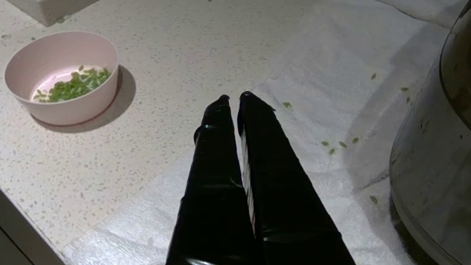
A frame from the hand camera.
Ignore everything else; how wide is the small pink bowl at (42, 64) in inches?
about 4.7 inches
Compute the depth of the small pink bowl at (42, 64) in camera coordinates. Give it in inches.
about 17.8 inches
